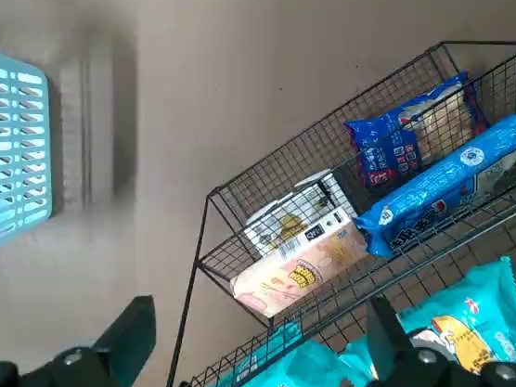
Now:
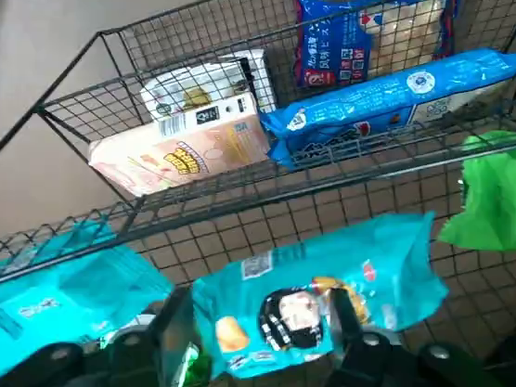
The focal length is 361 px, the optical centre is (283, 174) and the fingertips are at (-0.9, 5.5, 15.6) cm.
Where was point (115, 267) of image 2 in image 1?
[310, 356]
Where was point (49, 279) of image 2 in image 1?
[278, 370]
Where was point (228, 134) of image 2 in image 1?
[334, 242]
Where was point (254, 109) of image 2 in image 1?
[348, 217]
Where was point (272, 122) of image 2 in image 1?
[365, 223]
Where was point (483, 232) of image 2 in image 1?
out of view
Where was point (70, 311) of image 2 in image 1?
out of view
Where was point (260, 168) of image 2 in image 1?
[363, 265]
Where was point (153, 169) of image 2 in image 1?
[280, 288]
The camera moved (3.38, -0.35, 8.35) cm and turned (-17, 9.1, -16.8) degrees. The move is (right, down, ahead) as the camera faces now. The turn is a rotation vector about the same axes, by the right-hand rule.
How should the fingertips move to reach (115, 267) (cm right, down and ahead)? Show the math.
In image 1: (310, 356)
Lens distortion: small
With the camera's turn undone = (310, 356) rotated by (17, -9.1, 16.8) degrees = (219, 230)
Disparity in x = 219 − 115 = 104 px
Pixels from centre = 219 − 283 = -64 px
Depth = (focal length × move right − pixels from centre × move ahead) / disparity = (361 × 3.38 − (-64) × 8.35) / 104 = (1220.18 − (-534.4)) / 104 = 1754.58 / 104 = 16.9 cm
Right of the camera = (x − centre x) × depth / focal length = (115 − 283) × 16.9 / 361 = -7.9 cm
Down from the camera = (y − centre y) × depth / focal length = (267 − 174) × 16.9 / 361 = 4.4 cm
Offset = (right, down, depth) − fingertips = (-7.9, 4.4, 16.9) − (-0.9, 5.5, 15.6) = (-7.0, -1.1, 1.3) cm
If I closed now, would that point be between the fingertips? no
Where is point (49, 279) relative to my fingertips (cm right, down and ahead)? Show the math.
In image 1: (278, 370)
Lens distortion: small
With the camera's turn undone = (278, 370) rotated by (17, -9.1, 16.8) degrees = (186, 235)
Disparity in x = 186 − 49 = 137 px
Pixels from centre = 186 − 283 = -97 px
Depth = (focal length × move right − pixels from centre × move ahead) / disparity = (361 × 3.38 − (-97) × 8.35) / 137 = (1220.18 − (-809.95)) / 137 = 2030.13 / 137 = 14.8 cm
Right of the camera = (x − centre x) × depth / focal length = (49 − 283) × 14.8 / 361 = -9.6 cm
Down from the camera = (y − centre y) × depth / focal length = (279 − 174) × 14.8 / 361 = 4.3 cm
Offset = (right, down, depth) − fingertips = (-9.6, 4.3, 14.8) − (-0.9, 5.5, 15.6) = (-8.7, -1.2, -0.8) cm
If I closed now, would that point be between the fingertips? no
